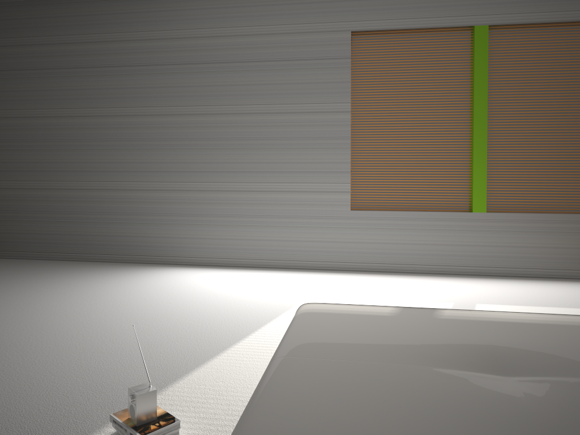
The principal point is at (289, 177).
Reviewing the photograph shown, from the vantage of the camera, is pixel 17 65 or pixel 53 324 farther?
pixel 17 65

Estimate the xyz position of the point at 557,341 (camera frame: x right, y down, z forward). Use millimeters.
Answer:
(1003, 614, 1877)

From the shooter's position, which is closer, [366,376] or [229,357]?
[366,376]

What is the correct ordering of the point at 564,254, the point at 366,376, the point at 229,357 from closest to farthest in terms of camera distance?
the point at 366,376, the point at 229,357, the point at 564,254

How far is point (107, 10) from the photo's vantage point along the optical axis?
585cm

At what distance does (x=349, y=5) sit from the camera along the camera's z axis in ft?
17.6

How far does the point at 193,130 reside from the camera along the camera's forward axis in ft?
18.8

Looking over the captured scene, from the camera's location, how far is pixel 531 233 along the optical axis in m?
5.13

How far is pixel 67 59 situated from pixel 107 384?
14.6 feet

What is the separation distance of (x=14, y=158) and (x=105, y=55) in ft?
5.62

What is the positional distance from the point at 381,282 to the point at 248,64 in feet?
9.01

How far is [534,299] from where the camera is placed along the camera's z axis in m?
4.34

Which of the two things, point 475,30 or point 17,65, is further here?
point 17,65

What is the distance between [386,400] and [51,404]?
1.85 m

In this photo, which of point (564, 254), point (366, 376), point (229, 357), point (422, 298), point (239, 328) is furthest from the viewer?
point (564, 254)

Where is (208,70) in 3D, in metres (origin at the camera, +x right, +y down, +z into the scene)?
(-0.93, -1.21, 5.67)

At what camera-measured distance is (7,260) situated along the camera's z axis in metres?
6.09

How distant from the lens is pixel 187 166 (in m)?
5.74

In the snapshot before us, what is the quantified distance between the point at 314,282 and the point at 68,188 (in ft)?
10.5

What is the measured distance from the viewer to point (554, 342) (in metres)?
1.86

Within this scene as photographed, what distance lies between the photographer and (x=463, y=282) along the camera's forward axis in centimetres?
496

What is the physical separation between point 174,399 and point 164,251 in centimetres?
343

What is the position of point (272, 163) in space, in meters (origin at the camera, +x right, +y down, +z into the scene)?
(-0.20, -0.15, 5.57)
